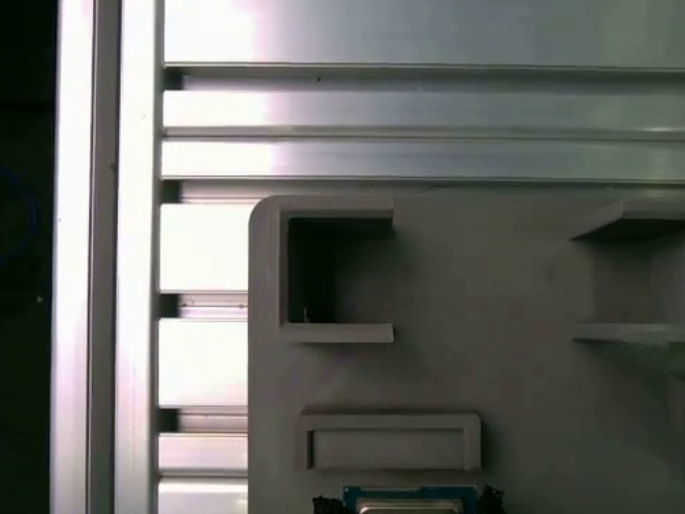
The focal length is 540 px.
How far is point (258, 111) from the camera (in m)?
0.191
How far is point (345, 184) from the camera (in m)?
0.190
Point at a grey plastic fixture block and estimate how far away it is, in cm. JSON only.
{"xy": [666, 257], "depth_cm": 17.0}
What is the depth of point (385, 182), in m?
0.190
